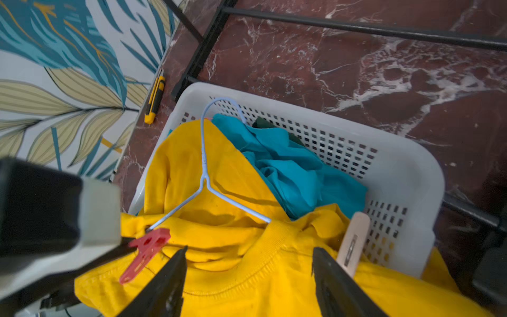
Suppose someone pokes the white basket at (398, 171) so it slides right in the picture; does it go away from the centre or toward the centre of the frame?
away from the centre
Would you need to subtract from the white basket at (398, 171)'s x-coordinate to reach the centre's x?
yes
